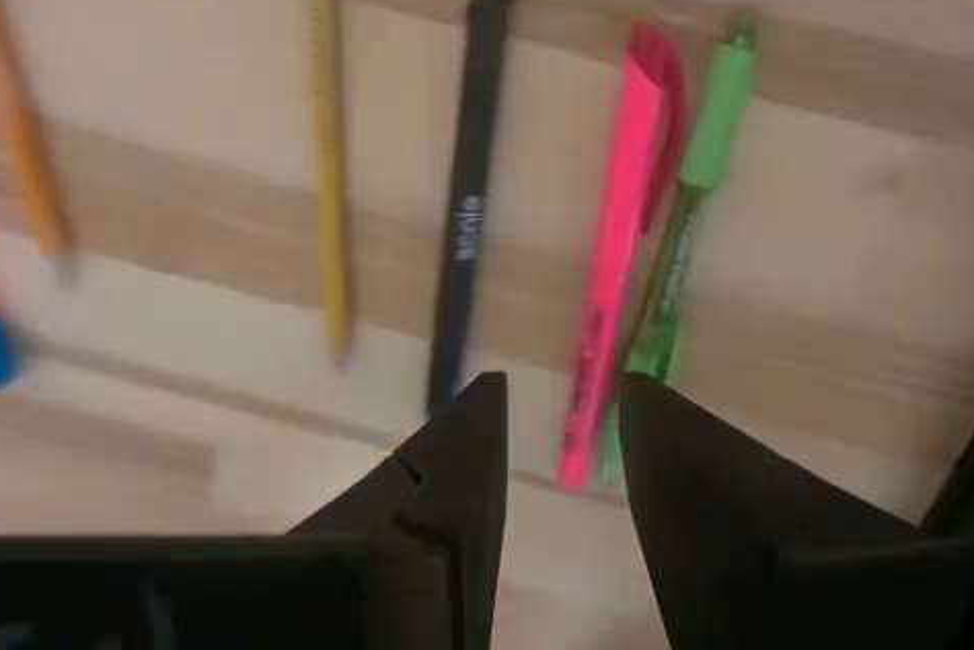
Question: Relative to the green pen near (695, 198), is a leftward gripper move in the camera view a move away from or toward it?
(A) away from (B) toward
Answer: A

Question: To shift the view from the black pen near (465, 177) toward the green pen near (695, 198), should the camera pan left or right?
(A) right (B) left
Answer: A

